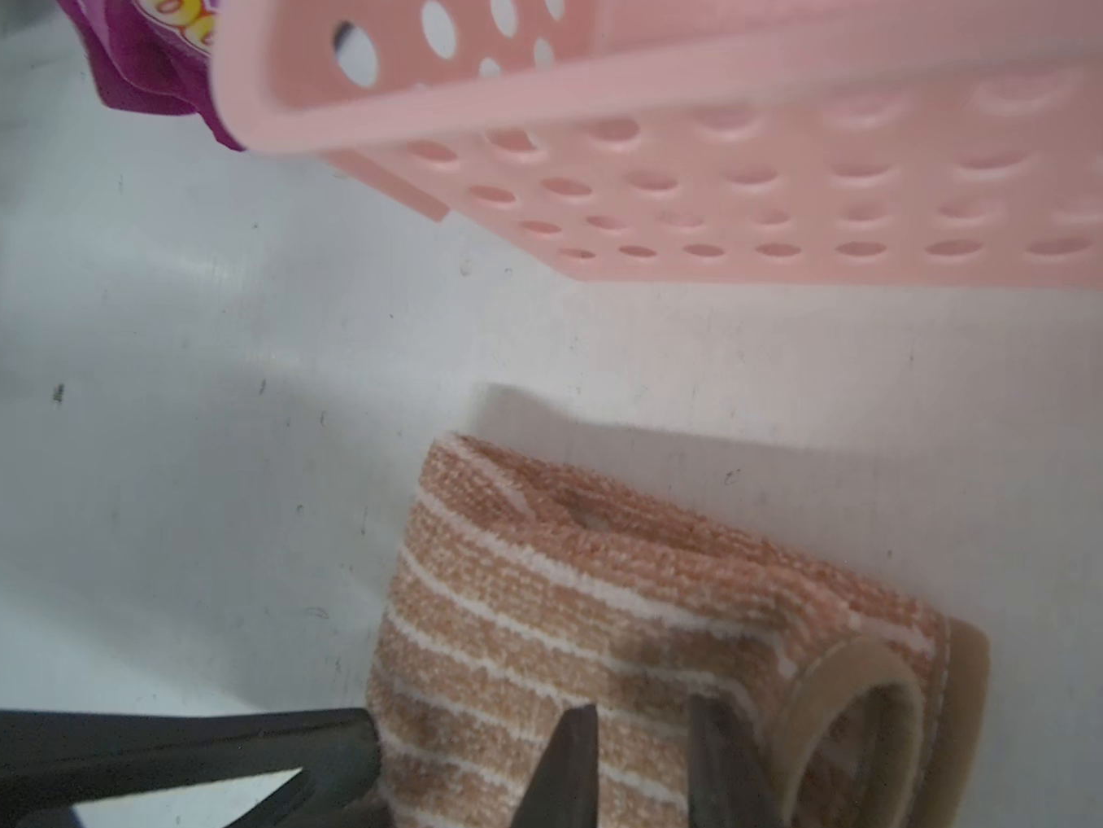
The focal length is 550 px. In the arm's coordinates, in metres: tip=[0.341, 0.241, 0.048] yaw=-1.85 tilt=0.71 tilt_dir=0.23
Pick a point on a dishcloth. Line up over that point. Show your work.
Dishcloth: pixel (571, 592)
Spot straight below the gripper: (628, 696)
Offset right in the picture ≈ -0.012 m
Offset up in the picture ≈ 0.017 m
Picture right, in the arm's axes = (cos(yaw), sin(yaw)) = (cos(-1.85), sin(-1.85)) = (-0.276, -0.961)
Picture up, in the arm's axes = (-sin(yaw), cos(yaw)) = (0.961, -0.276)
Move = offset right × picture right + offset up × picture up = -0.012 × (-0.276, -0.961) + 0.017 × (0.961, -0.276) = (0.020, 0.007) m
Goal = tip + move = (0.341, 0.241) + (0.020, 0.007) = (0.361, 0.248) m
Length of the move = √(0.020² + 0.007²) = 0.021 m
Already lined up (within 0.02 m)? 0.021 ≥ 0.02, so no
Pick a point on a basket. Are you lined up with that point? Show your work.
Basket: pixel (901, 94)
Spot straight below the gripper: (628, 696)
Offset right in the picture ≈ 0.045 m
Offset up in the picture ≈ 0.076 m
Picture right, in the arm's axes = (cos(yaw), sin(yaw)) = (cos(-1.85), sin(-1.85)) = (-0.276, -0.961)
Picture up, in the arm's axes = (-sin(yaw), cos(yaw)) = (0.961, -0.276)
Move = offset right × picture right + offset up × picture up = 0.045 × (-0.276, -0.961) + 0.076 × (0.961, -0.276) = (0.061, -0.064) m
Goal = tip + move = (0.341, 0.241) + (0.061, -0.064) = (0.402, 0.177) m
Length of the move = √(0.061² + (-0.064)²) = 0.088 m
Lined up (within 0.02 m)? 0.088 ≥ 0.02, so no
